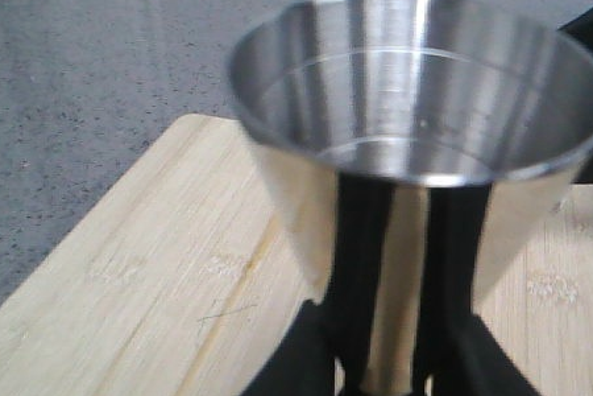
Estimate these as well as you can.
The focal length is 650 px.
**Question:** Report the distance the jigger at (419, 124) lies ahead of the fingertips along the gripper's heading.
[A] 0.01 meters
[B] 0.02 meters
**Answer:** [A] 0.01 meters

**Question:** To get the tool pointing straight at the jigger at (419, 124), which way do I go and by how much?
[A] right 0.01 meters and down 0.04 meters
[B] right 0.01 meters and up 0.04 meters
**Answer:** [B] right 0.01 meters and up 0.04 meters

